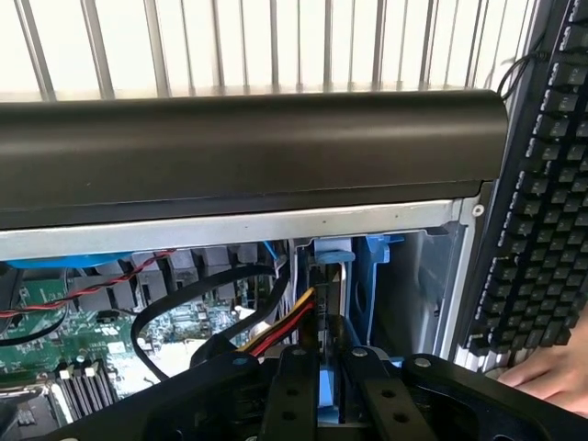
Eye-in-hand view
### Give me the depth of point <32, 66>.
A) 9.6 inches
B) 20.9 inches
A

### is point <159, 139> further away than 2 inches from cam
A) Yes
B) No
A

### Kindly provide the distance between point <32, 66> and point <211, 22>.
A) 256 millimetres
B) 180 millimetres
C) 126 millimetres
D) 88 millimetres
C

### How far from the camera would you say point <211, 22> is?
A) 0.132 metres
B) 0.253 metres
B

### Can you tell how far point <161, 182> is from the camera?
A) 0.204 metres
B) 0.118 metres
B

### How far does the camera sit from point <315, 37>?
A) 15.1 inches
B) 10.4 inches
B

